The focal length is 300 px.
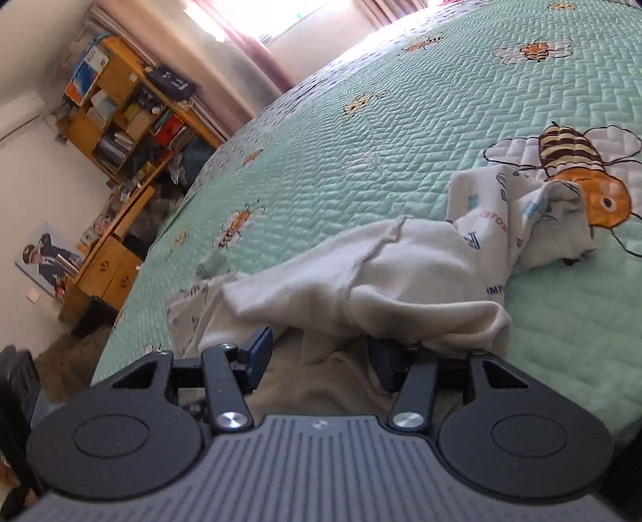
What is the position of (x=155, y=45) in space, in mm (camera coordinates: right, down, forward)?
(-1381, -1788, 1723)

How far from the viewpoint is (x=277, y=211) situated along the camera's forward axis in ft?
1.43

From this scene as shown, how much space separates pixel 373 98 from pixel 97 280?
5.163 feet

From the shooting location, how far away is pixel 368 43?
1.14 m

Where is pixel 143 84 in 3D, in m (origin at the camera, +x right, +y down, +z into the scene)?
(-1.418, -1.405, 1.770)

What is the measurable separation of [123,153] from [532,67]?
276.8 centimetres

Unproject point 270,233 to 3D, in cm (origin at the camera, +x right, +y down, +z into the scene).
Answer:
(-6.9, -3.7, 40.1)

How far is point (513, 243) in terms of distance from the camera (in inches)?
5.81

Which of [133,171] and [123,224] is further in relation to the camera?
[133,171]

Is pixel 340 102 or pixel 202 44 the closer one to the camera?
pixel 340 102

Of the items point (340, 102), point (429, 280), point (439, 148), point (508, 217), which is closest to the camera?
point (429, 280)

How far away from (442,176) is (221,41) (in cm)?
245.7

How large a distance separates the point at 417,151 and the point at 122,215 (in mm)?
1891

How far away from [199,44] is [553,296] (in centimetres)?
267.4

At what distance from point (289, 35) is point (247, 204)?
220.0cm

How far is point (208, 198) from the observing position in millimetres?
854

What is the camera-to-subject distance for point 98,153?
2.03m

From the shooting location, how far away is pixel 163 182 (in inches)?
90.21

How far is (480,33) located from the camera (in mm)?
423

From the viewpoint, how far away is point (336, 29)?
6.213 ft

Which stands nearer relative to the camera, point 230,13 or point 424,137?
point 424,137

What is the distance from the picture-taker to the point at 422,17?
939 mm

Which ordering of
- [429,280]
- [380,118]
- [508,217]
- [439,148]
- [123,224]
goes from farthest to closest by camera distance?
[123,224] → [380,118] → [439,148] → [508,217] → [429,280]
